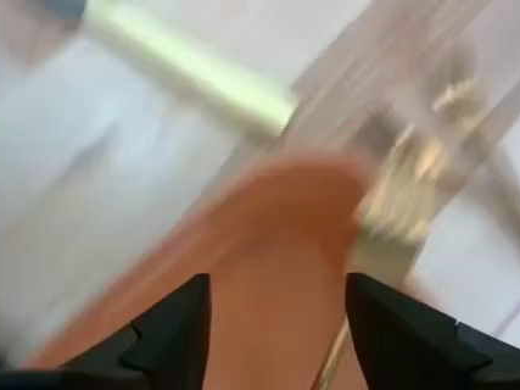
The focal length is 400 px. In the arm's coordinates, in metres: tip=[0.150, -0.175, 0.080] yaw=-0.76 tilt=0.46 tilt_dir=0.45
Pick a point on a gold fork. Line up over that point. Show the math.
Gold fork: at (385, 232)
Where the gripper would land: (233, 275)
Offset right in the picture: about 0.080 m
Offset up in the picture: about 0.022 m
Picture right, in the arm's axes = (cos(yaw), sin(yaw)) = (cos(-0.76), sin(-0.76)) = (0.725, -0.689)
Picture up, in the arm's axes = (-sin(yaw), cos(yaw)) = (0.689, 0.725)
Move = offset right * picture right + offset up * picture up = 0.080 * (0.725, -0.689) + 0.022 * (0.689, 0.725) = (0.073, -0.039) m
Goal = tip + move = (0.150, -0.175) + (0.073, -0.039) = (0.223, -0.214) m
Length of the move = sqrt(0.073^2 + (-0.039)^2) = 0.083 m
Lined up already (within 0.02 m)? 0.083 >= 0.02, so no
